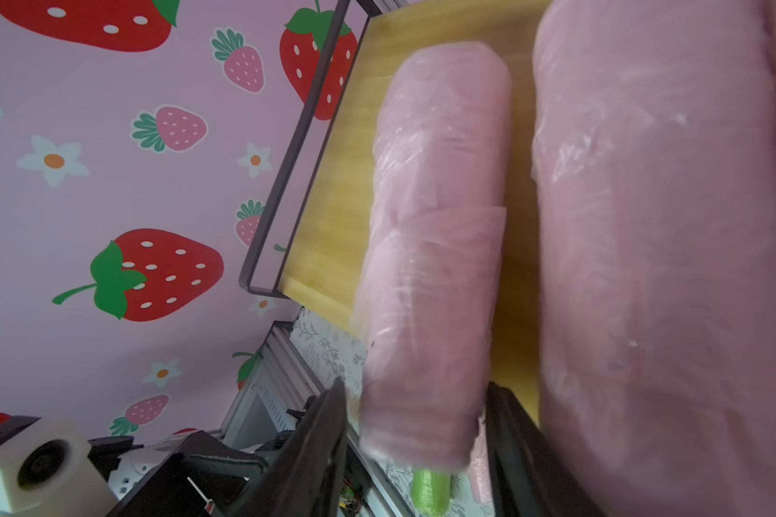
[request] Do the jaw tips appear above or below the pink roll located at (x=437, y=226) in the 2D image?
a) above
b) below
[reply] b) below
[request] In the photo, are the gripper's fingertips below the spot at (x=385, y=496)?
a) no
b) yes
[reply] a) no
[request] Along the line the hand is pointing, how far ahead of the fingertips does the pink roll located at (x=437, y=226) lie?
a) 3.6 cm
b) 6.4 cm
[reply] a) 3.6 cm
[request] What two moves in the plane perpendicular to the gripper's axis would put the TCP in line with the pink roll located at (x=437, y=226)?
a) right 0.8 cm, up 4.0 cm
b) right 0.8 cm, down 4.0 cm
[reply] a) right 0.8 cm, up 4.0 cm
